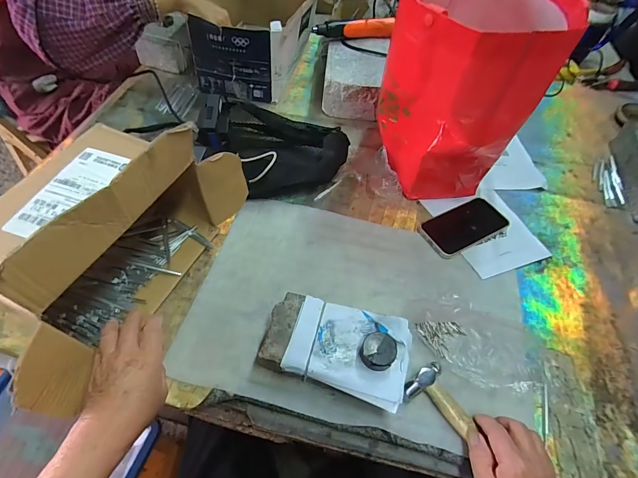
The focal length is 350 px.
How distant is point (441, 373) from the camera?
1.394 ft

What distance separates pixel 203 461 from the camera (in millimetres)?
432

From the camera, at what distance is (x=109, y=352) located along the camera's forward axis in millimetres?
346

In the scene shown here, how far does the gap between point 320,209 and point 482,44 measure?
0.313 m

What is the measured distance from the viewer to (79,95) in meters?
0.823

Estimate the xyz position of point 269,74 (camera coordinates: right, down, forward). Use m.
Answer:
(-0.097, -0.323, 0.679)

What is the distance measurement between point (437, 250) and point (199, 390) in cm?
38.1

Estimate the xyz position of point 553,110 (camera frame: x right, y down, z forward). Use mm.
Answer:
(523, -286, 773)

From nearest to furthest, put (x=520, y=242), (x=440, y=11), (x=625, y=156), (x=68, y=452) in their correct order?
(x=68, y=452), (x=440, y=11), (x=520, y=242), (x=625, y=156)

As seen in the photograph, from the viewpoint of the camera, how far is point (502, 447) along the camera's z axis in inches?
13.59

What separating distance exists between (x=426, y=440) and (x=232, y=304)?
0.285m

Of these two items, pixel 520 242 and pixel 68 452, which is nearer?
pixel 68 452

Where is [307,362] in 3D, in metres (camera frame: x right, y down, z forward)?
(-0.012, 0.139, 0.390)

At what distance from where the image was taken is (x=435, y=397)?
1.336 feet

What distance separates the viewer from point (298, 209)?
1.859ft

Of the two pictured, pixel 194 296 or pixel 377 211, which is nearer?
pixel 194 296

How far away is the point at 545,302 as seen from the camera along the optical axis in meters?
0.496

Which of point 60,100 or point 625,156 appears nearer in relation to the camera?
point 625,156

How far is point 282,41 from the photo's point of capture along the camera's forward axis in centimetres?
64.4

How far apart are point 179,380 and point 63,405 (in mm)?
108

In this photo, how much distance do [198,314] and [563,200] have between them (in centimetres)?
63.6

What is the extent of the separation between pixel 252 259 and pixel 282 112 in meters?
0.360

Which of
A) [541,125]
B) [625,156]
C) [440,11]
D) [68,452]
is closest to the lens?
[68,452]
